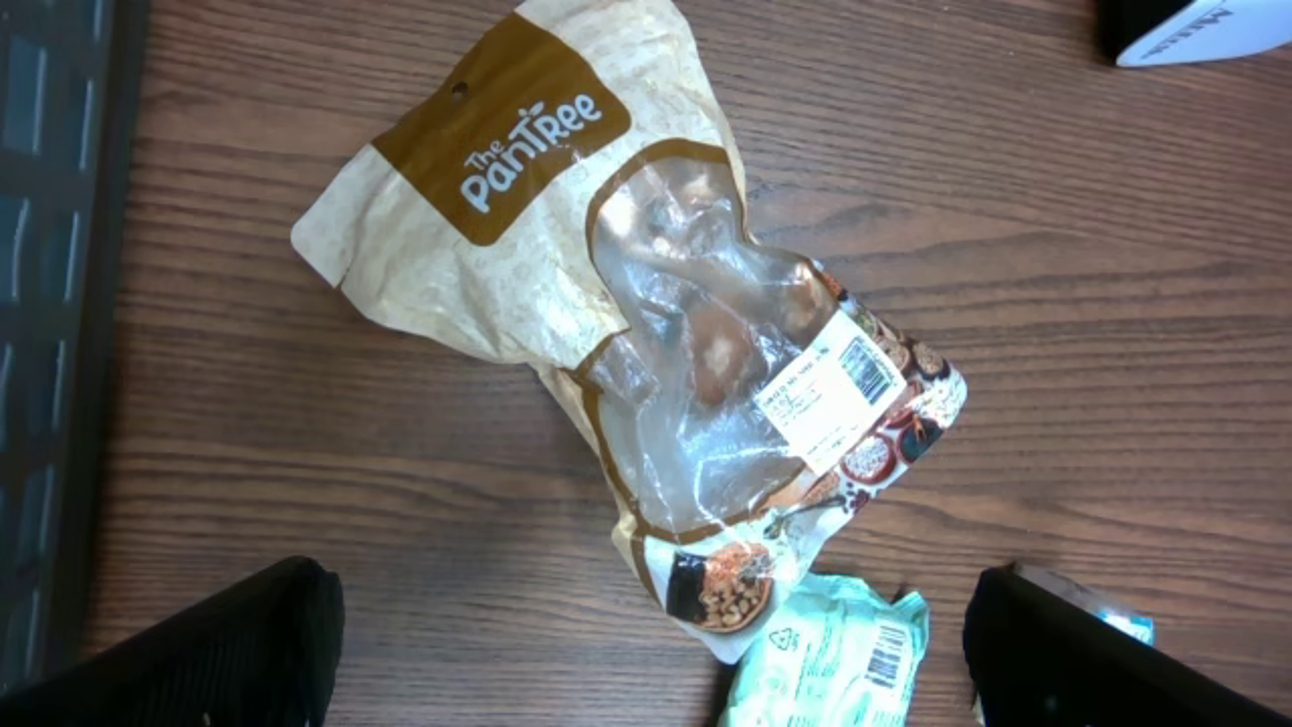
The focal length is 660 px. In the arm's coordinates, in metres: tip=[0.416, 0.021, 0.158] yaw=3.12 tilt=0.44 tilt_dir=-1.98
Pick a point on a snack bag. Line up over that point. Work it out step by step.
Snack bag: at (521, 231)
Where the gripper would land: (571, 428)
Gap right in the picture ≈ -0.018 m
Gap up in the picture ≈ 0.069 m
Picture right, in the arm's axes = (cos(yaw), sin(yaw)) = (cos(3.12), sin(3.12)) = (-1.000, 0.022)
Picture up, in the arm's axes = (-sin(yaw), cos(yaw)) = (-0.022, -1.000)
Move = gap right × picture right + gap up × picture up = -0.018 × (-1.000, 0.022) + 0.069 × (-0.022, -1.000) = (0.016, -0.069) m
New position = tip + move = (0.416, 0.021) + (0.016, -0.069) = (0.432, -0.048) m
Length of the move = √(0.016² + (-0.069)²) = 0.071 m
Lined up already (within 0.02 m)? 0.071 ≥ 0.02, so no
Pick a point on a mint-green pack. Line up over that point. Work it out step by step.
Mint-green pack: at (836, 653)
Where the gripper would land: (571, 428)
Gap right in the picture ≈ 0.103 m
Gap up in the picture ≈ -0.089 m
Picture right, in the arm's axes = (cos(yaw), sin(yaw)) = (cos(3.12), sin(3.12)) = (-1.000, 0.022)
Picture up, in the arm's axes = (-sin(yaw), cos(yaw)) = (-0.022, -1.000)
Move = gap right × picture right + gap up × picture up = 0.103 × (-1.000, 0.022) + (-0.089) × (-0.022, -1.000) = (-0.101, 0.091) m
New position = tip + move = (0.416, 0.021) + (-0.101, 0.091) = (0.315, 0.112) m
Length of the move = √((-0.101)² + 0.091²) = 0.136 m
Lined up already (within 0.02 m)? 0.136 ≥ 0.02, so no
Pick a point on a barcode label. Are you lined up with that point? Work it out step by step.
Barcode label: at (891, 645)
Where the gripper would land: (571, 428)
Gap right in the picture ≈ 0.128 m
Gap up in the picture ≈ -0.087 m
Picture right, in the arm's axes = (cos(yaw), sin(yaw)) = (cos(3.12), sin(3.12)) = (-1.000, 0.022)
Picture up, in the arm's axes = (-sin(yaw), cos(yaw)) = (-0.022, -1.000)
Move = gap right × picture right + gap up × picture up = 0.128 × (-1.000, 0.022) + (-0.087) × (-0.022, -1.000) = (-0.126, 0.090) m
New position = tip + move = (0.416, 0.021) + (-0.126, 0.090) = (0.290, 0.111) m
Length of the move = √((-0.126)² + 0.090²) = 0.155 m
Lined up (within 0.02 m)? 0.155 ≥ 0.02, so no
